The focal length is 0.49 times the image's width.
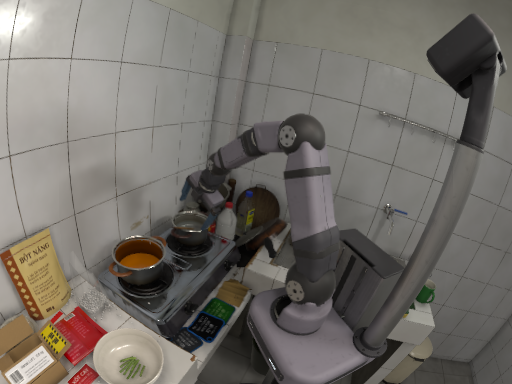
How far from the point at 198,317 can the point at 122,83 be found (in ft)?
2.927

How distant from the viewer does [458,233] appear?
1.109m

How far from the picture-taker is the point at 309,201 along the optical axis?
43.5cm

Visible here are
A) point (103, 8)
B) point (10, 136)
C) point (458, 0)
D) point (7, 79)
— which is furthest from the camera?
point (458, 0)

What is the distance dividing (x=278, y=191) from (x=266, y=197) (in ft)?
0.257

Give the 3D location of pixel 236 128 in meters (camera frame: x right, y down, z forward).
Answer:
(-0.113, -0.369, 1.425)

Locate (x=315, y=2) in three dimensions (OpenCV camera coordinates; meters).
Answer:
(0.318, -1.013, 1.049)

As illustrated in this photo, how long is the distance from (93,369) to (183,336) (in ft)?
1.158

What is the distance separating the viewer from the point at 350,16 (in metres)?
1.013

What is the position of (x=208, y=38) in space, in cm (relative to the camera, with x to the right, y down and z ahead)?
(-23.5, -76.1, 106.9)

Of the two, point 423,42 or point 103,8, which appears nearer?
point 103,8

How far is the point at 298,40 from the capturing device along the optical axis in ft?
3.791

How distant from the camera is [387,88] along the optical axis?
1.070 metres

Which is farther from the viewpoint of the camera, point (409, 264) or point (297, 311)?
point (297, 311)

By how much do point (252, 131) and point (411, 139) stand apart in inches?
38.95

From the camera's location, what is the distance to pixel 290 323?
46.8 centimetres

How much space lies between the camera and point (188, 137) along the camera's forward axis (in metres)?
1.222

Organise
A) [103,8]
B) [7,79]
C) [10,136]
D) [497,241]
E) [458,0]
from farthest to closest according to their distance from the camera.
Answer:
[497,241]
[458,0]
[103,8]
[10,136]
[7,79]

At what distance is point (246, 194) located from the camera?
4.491 feet

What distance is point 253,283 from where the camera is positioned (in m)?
1.046

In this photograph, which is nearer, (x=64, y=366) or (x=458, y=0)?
(x=64, y=366)

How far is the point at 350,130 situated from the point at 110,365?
54.44 inches

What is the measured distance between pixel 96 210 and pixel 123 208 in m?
0.144
